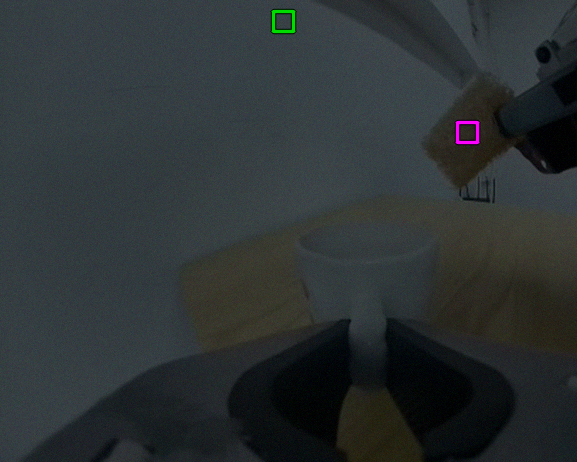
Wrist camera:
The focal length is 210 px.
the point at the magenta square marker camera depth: 11 centimetres
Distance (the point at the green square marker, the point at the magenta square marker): 51 centimetres
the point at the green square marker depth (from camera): 37 centimetres
